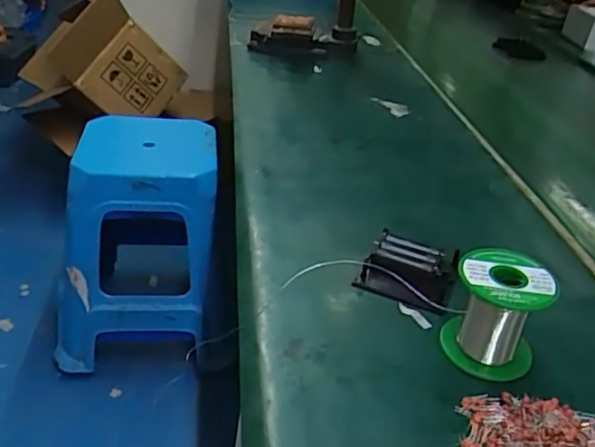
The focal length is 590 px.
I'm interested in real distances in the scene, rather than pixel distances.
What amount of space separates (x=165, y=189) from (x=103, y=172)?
126mm

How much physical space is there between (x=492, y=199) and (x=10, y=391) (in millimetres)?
1142

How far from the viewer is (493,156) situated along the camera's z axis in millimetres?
774

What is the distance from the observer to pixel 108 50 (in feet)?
5.816

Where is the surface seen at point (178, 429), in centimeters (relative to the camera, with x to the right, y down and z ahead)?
(-24.9, 43.0, 123.7)

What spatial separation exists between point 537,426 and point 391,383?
0.099 meters

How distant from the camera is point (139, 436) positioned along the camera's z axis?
4.032 ft

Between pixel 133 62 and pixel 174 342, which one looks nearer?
pixel 174 342

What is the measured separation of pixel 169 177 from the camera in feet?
3.872

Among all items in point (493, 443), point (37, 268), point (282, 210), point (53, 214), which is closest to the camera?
point (493, 443)

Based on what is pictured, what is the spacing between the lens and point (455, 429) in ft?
1.296

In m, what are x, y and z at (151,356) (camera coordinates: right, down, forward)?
(-0.331, 0.302, 1.340)

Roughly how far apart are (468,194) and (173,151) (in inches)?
31.05

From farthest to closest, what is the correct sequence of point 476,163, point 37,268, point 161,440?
point 37,268
point 161,440
point 476,163

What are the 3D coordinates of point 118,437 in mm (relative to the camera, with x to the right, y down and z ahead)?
(-372, 443, 1224)

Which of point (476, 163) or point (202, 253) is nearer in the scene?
point (476, 163)

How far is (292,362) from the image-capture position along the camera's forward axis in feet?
1.420

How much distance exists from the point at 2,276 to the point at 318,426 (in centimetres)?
147.3

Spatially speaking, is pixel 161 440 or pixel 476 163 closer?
pixel 476 163

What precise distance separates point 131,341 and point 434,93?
2.768ft

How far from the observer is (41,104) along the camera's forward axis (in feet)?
6.244

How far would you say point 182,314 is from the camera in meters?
1.303

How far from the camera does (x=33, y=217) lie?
5.988 feet
